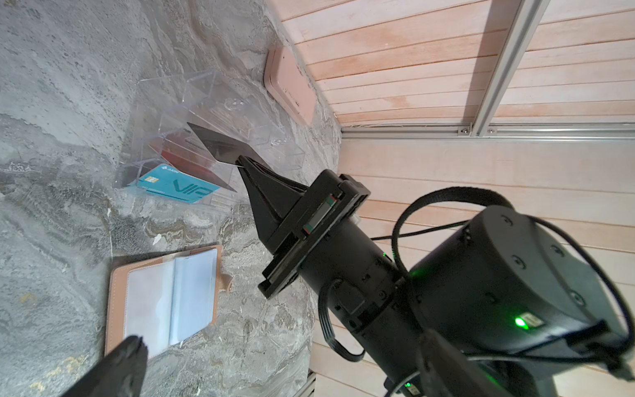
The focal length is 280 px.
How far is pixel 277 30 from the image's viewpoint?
18.43 inches

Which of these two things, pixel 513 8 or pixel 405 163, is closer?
pixel 513 8

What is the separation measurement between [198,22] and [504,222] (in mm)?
345

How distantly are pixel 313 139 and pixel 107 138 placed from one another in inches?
19.12

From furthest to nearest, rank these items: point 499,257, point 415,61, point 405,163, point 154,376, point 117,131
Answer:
point 405,163 > point 415,61 > point 154,376 > point 117,131 > point 499,257

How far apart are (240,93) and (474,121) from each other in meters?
0.644

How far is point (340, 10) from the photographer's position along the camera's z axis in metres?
0.488

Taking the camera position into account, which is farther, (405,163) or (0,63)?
(405,163)

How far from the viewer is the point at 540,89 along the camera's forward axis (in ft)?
2.164

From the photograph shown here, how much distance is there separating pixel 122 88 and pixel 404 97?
0.669 metres

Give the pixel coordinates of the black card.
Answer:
[217, 145]

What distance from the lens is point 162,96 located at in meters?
0.271

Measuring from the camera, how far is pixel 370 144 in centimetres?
92.9

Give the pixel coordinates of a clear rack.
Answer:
(166, 105)

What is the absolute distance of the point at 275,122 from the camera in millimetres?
492

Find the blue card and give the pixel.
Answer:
(174, 188)

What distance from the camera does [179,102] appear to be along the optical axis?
0.939 ft

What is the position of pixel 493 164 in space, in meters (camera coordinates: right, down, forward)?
(0.471, -0.089, 0.825)

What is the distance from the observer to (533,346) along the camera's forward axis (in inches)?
5.72

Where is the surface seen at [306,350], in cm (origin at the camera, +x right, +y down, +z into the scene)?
(-3.6, 37.7, 75.4)
